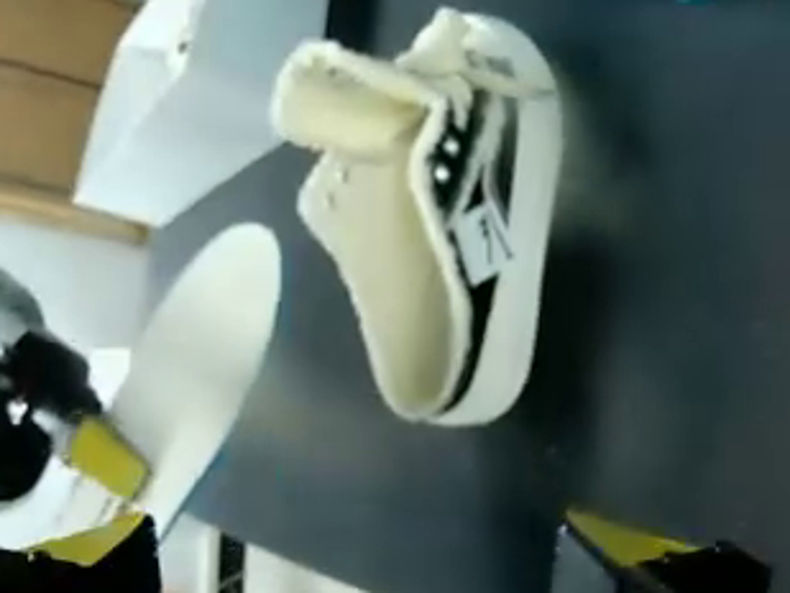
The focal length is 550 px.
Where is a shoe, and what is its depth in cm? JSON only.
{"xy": [428, 195], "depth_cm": 22.5}
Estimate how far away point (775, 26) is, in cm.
18.6
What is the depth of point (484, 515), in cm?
28.8
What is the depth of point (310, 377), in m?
0.43
